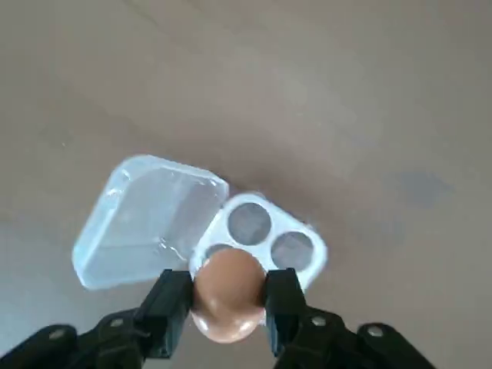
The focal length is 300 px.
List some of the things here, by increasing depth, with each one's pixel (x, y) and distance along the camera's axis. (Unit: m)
- clear plastic container: [153, 214]; 0.248 m
- white plastic egg holder: [218, 235]; 0.271 m

